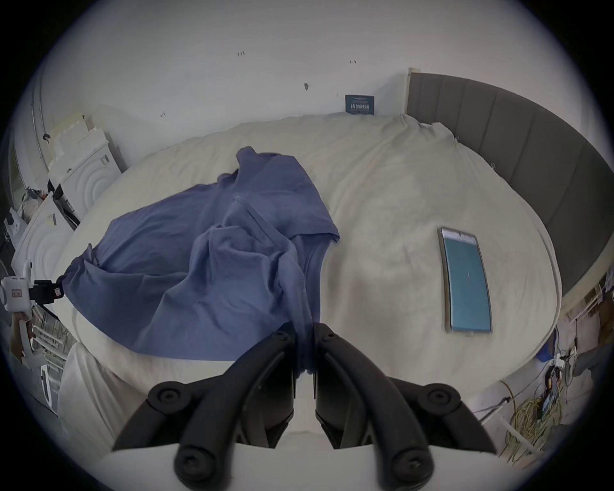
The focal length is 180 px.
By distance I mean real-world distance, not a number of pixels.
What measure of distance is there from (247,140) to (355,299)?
647mm

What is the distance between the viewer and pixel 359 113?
0.870 m

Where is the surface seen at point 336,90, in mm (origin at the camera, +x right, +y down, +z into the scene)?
(166, -885, 782)

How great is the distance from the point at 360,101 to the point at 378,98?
4.37 inches

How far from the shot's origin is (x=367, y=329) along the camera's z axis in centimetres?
16.8

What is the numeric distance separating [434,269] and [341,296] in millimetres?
132

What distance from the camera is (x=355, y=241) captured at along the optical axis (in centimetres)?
23.9

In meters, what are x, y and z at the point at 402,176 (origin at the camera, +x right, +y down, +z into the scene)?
(0.197, -0.145, 0.327)

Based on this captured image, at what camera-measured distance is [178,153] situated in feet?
2.186

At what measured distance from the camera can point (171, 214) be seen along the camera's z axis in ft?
0.966

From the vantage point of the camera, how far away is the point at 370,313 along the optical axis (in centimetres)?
17.9

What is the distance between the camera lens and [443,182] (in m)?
0.303

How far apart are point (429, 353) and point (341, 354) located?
0.492 ft

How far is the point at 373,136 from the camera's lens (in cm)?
47.5

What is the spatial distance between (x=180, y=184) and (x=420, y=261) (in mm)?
570

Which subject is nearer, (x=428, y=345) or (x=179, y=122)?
(x=428, y=345)

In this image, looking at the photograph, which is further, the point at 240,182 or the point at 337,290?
the point at 240,182

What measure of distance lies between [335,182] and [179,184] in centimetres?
42.7

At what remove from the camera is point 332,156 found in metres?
0.393

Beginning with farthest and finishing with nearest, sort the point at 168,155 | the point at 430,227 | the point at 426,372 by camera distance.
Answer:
1. the point at 168,155
2. the point at 430,227
3. the point at 426,372

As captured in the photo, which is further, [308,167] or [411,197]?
[308,167]

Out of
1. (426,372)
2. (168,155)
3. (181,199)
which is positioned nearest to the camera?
(426,372)

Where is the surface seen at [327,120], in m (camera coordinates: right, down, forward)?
(0.090, -0.554, 0.679)
